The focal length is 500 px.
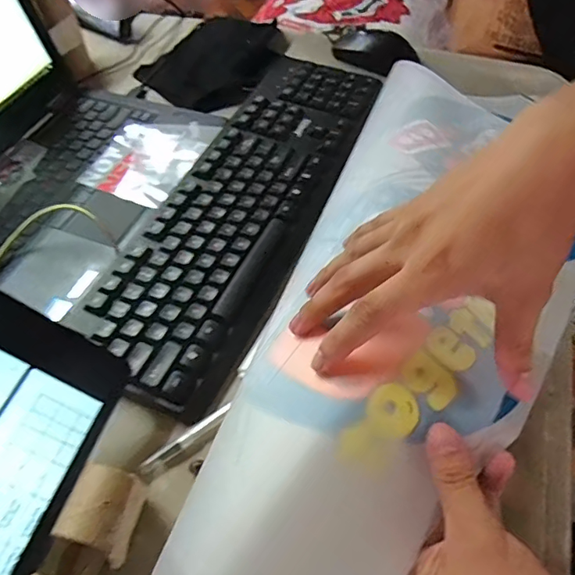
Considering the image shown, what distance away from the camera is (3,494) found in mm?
283

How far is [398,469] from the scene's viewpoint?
25.1 cm

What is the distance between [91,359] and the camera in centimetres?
34.0

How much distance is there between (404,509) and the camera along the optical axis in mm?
242

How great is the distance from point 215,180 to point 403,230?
0.256m

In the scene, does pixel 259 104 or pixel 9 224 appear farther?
pixel 259 104

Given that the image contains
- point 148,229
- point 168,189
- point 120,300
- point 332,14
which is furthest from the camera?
point 332,14

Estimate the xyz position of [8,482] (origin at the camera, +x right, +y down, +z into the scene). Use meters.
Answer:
(-0.162, 0.113, 0.287)

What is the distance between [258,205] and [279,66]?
0.779 ft

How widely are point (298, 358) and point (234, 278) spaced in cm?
13.7

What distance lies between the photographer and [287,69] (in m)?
0.578

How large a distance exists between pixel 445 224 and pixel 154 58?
0.544 metres

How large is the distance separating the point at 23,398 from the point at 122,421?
82mm

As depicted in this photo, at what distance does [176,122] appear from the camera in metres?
0.561

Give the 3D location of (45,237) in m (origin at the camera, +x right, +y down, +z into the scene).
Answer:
(-0.230, -0.048, 0.472)

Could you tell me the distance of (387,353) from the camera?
0.273 metres

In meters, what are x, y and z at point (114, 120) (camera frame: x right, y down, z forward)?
(-0.198, -0.191, 0.567)

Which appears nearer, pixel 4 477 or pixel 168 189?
pixel 4 477

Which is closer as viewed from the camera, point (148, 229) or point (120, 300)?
point (120, 300)

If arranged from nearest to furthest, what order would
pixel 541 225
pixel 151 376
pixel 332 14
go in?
pixel 541 225 → pixel 151 376 → pixel 332 14

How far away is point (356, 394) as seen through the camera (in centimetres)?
26.3

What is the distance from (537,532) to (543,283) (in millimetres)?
164

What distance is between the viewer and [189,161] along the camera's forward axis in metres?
0.519
